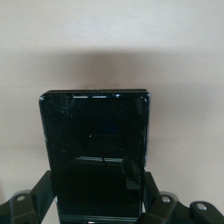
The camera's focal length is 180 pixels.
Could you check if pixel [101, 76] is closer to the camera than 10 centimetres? Nope.
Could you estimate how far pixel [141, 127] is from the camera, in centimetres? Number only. 11.8
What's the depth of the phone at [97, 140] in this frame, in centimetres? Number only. 12.3
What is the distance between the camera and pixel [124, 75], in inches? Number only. 7.0
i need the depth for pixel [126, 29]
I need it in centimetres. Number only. 16.3
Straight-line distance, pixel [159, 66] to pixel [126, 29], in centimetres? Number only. 4.7
